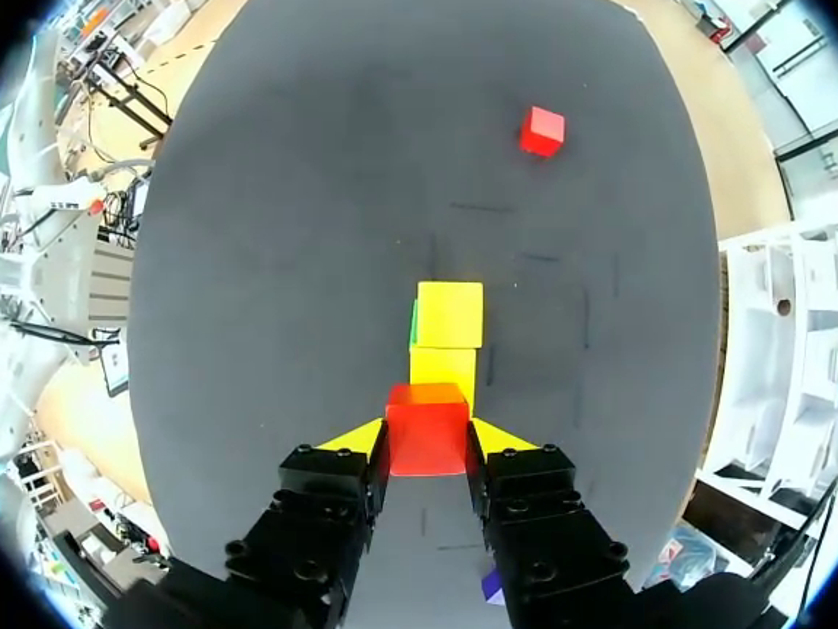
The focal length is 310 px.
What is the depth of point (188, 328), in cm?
21.5
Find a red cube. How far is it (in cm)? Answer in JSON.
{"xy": [543, 125], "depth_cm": 20.8}
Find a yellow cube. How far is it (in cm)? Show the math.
Pixel: (450, 307)
Opposite edges: (449, 283), (449, 348)
Span in pixels = 348 - 283 = 65 px
True span ≈ 3.0 cm
Depth = focal length · true span / span in pixels = 310 · 3.0 / 65 = 14.3 cm
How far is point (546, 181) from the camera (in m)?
0.24
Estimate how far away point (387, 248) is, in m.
0.23
